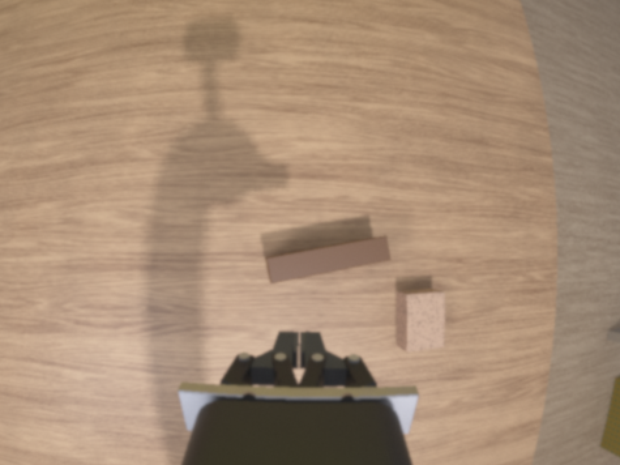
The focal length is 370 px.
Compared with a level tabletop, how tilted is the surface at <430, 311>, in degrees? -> 0°
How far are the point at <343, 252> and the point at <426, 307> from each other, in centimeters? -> 11.2cm
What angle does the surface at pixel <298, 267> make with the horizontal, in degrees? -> 0°
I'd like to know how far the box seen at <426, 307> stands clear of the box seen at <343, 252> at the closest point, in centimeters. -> 4.3cm
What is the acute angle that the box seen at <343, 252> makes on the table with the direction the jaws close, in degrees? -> 11°
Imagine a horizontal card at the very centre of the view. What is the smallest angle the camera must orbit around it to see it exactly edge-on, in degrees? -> 81°
